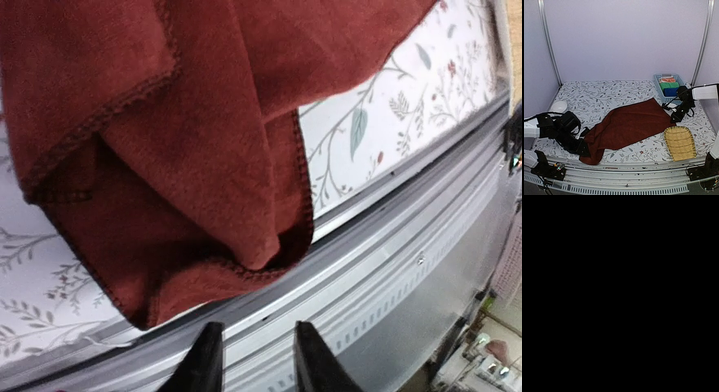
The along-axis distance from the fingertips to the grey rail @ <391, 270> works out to 5 in.
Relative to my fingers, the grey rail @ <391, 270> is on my right.
